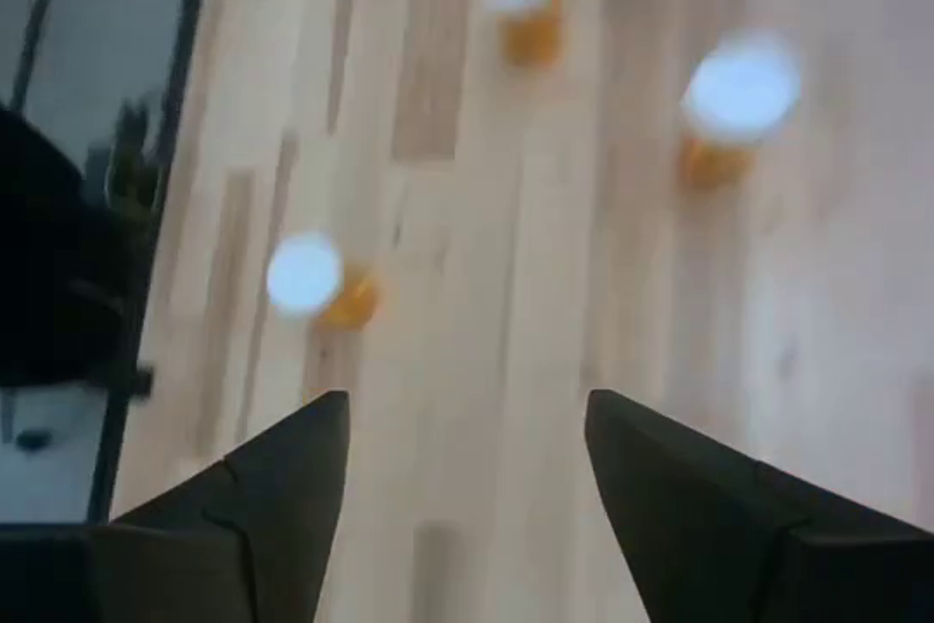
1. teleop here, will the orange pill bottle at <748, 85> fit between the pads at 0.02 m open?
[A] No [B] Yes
[A] No
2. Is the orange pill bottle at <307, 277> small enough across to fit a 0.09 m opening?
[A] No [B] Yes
[B] Yes
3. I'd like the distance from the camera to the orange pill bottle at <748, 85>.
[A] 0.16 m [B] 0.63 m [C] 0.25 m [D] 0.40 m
[C] 0.25 m
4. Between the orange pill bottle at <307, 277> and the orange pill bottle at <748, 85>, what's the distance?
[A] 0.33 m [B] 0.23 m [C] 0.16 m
[B] 0.23 m
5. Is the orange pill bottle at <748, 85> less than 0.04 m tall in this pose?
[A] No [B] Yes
[A] No
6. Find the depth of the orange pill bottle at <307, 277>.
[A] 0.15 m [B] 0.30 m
[B] 0.30 m
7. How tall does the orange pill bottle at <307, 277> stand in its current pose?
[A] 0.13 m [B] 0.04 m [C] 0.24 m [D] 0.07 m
[D] 0.07 m
